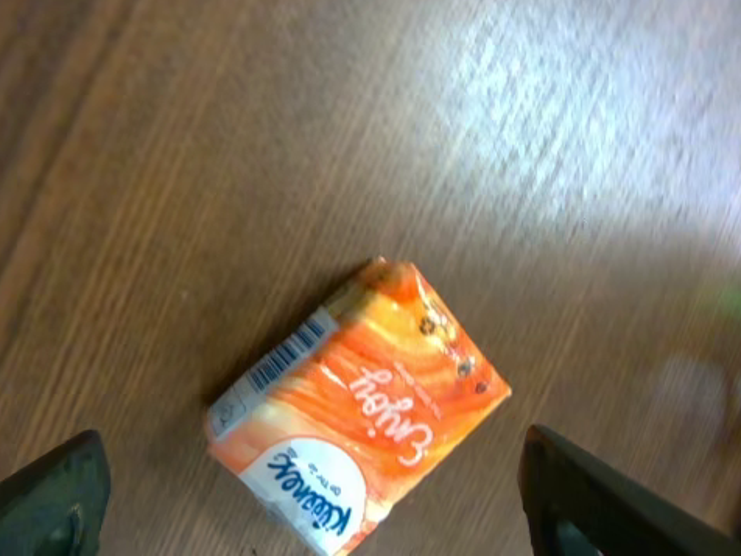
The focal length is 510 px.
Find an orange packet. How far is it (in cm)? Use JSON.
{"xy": [341, 418], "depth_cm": 13.4}
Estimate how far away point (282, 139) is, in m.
0.149
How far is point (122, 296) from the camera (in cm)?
14.3
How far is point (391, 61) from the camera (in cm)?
15.5
